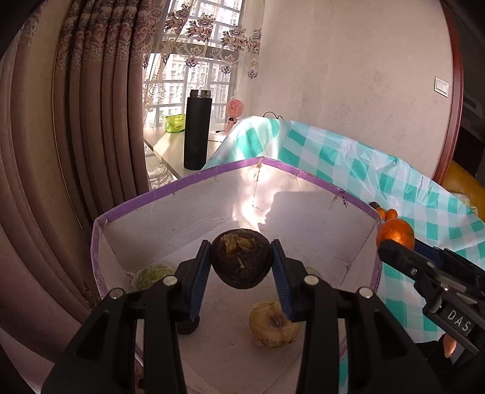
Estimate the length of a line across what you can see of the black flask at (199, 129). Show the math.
True size ≈ 6.4 cm
Endpoints: (184, 128), (209, 131)
Size in pixels = √((209 − 184)² + (131 − 128)²) = 25 px
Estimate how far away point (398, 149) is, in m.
0.697
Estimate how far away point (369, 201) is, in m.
0.483
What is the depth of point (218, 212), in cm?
33.5
